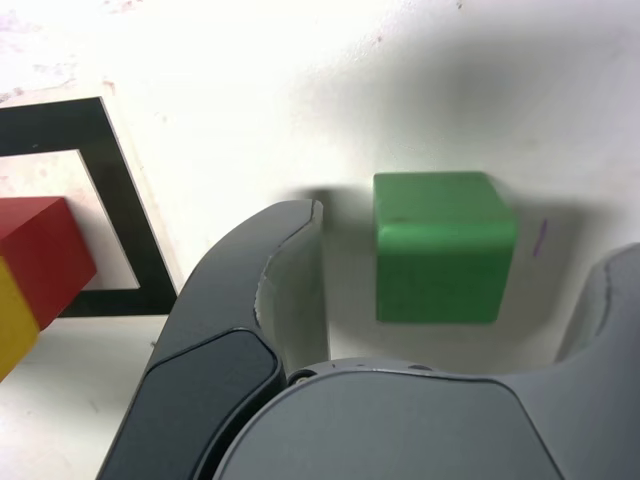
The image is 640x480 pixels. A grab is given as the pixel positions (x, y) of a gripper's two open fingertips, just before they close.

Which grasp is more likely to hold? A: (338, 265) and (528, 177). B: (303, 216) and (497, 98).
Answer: A

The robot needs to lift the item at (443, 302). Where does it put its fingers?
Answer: [[329, 185], [514, 273]]

